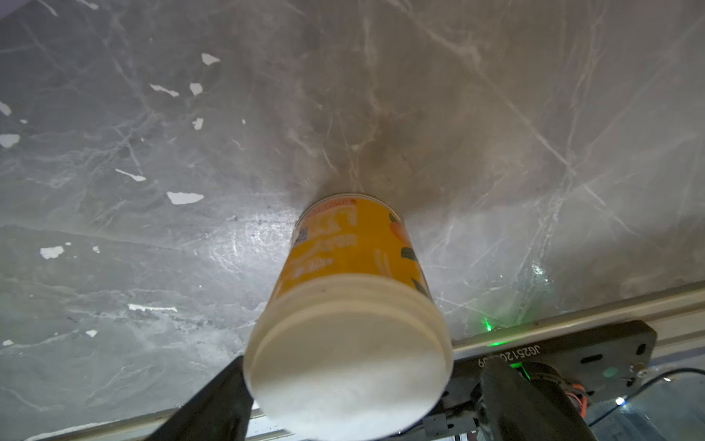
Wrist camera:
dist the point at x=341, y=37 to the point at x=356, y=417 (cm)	13.4
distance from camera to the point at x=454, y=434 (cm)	20.6
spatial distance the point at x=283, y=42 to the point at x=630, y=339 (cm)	27.1
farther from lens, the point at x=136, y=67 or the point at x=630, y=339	point at x=630, y=339
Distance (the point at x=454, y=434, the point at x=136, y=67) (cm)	29.4
